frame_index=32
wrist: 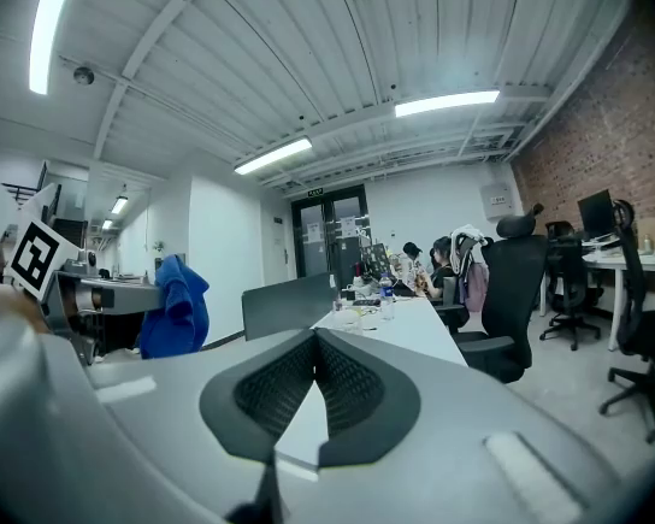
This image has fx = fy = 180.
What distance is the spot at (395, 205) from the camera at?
3.58 m
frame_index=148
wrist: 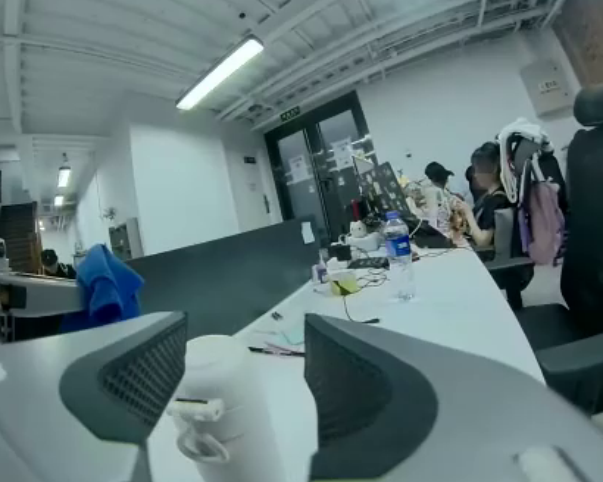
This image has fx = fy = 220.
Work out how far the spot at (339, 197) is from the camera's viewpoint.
3.74 m
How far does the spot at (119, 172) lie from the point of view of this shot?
2.05 m
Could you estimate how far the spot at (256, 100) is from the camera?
2.73 m
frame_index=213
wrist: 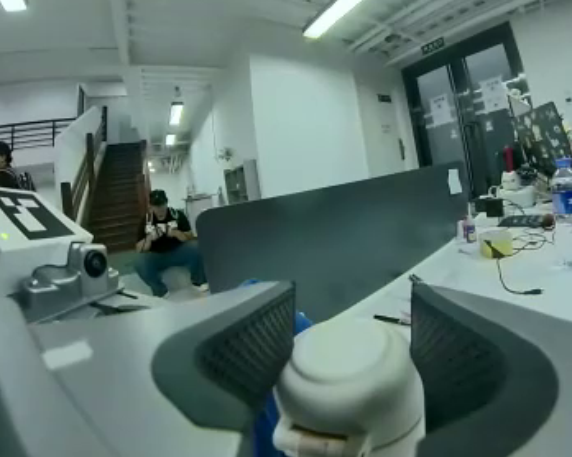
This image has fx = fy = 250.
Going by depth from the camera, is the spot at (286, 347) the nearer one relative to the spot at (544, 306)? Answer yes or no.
yes
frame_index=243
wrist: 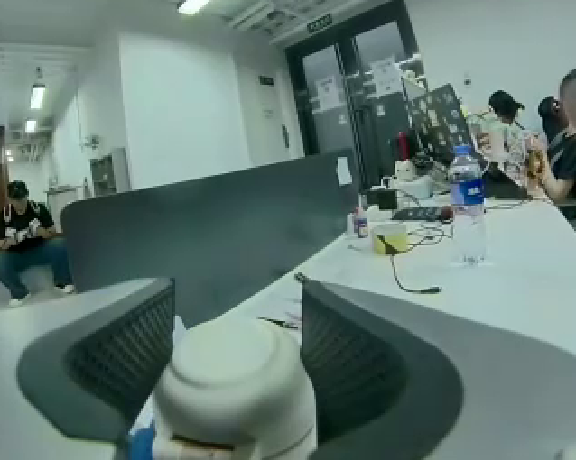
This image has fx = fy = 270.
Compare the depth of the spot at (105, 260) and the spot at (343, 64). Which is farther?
the spot at (343, 64)
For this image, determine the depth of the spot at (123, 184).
2.17 m
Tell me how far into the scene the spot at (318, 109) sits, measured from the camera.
3.79 m
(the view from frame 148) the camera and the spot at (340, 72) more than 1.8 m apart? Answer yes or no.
yes
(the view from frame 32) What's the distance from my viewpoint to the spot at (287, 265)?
4.09 m
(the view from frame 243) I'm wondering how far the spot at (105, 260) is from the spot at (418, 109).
1.19 m
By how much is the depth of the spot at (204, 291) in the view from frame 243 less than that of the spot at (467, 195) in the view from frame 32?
2.54 m
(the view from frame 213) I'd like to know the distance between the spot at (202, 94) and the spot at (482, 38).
4.73 m
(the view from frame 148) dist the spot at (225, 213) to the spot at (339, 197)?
1.89 m
